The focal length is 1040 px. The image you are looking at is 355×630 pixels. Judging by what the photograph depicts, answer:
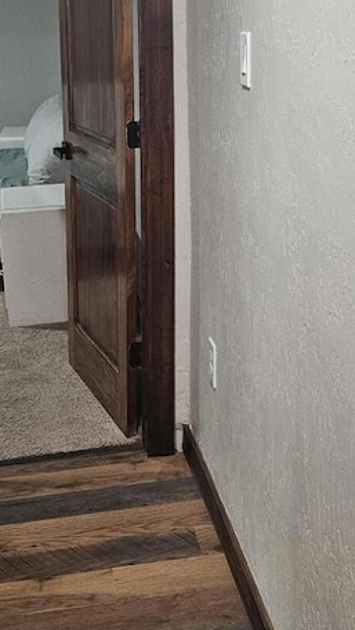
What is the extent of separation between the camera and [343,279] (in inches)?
66.8

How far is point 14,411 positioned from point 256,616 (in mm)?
1536

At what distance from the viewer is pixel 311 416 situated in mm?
1947

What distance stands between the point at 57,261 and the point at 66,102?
0.95 meters

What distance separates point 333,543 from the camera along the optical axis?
1867 mm

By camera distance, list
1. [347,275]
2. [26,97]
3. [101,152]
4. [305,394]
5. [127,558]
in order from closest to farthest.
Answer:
[347,275] < [305,394] < [127,558] < [101,152] < [26,97]

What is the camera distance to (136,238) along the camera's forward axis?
10.9ft

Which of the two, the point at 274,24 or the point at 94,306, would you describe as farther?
the point at 94,306

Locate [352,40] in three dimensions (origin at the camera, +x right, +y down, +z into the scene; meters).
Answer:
(0.27, -0.42, 1.56)

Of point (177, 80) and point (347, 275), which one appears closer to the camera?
point (347, 275)

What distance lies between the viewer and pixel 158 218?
3191mm

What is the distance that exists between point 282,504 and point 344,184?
816 mm

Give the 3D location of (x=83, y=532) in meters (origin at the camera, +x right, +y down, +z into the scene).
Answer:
(-0.25, 0.58, 2.97)

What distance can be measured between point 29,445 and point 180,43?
4.55ft

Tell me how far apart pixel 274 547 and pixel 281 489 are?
0.17 m

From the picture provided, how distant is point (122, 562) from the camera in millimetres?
2809

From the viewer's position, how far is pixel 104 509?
3096 millimetres

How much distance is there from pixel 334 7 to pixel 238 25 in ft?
2.48

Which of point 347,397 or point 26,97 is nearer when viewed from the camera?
point 347,397

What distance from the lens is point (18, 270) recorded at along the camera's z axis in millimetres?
4588

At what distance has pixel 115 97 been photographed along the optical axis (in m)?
3.20

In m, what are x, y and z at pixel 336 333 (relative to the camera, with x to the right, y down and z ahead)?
(0.27, 0.03, 1.75)

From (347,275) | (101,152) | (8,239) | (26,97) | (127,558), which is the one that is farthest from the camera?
(26,97)
